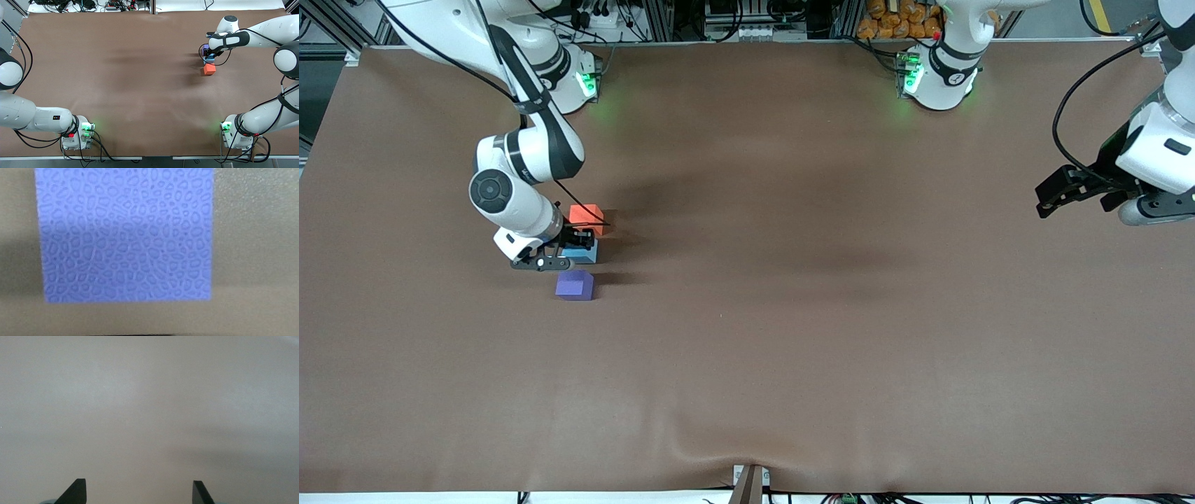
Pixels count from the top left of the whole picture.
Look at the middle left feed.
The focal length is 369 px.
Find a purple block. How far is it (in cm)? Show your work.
Location: (124, 212)
Endpoints: (38, 215), (212, 211)
Size in the image = sqrt((212 - 38)**2 + (215 - 211)**2) = 174 px
Actual size ~ 6.4 cm
Depth = focal length * actual size / size in the image = 369 * 6.4 / 174 = 13.6 cm
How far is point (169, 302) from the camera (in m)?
0.192
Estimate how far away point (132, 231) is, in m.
0.135
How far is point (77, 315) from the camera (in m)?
0.194
